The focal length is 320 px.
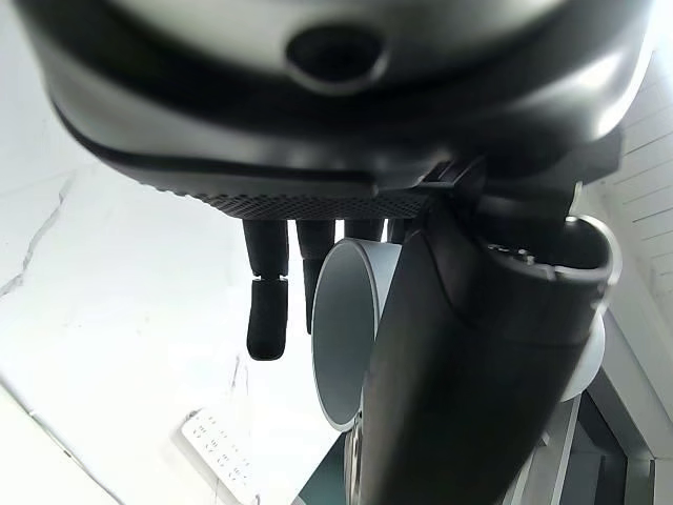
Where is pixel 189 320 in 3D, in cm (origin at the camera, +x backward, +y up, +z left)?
(-71.2, -12.3, 35.9)

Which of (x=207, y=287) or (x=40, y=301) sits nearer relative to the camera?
(x=40, y=301)

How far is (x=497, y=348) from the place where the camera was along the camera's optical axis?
5.4cm

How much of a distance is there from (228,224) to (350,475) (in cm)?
80.4

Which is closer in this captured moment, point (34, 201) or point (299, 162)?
point (299, 162)

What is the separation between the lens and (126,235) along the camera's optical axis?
0.692 m

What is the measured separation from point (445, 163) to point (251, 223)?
0.094 metres

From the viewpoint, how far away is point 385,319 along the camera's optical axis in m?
0.076

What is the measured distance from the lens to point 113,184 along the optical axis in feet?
2.313

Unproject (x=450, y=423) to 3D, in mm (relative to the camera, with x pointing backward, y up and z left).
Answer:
(-64, -32, -20)

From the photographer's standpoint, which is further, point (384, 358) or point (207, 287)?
point (207, 287)

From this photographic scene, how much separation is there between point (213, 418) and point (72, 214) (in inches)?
20.14

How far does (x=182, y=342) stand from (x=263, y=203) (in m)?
0.722

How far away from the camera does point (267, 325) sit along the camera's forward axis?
0.142 meters

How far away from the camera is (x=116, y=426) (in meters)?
0.588

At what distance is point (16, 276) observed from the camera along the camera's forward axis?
574 millimetres

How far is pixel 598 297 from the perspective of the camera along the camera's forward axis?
2.03 inches

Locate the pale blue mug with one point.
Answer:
(342, 327)
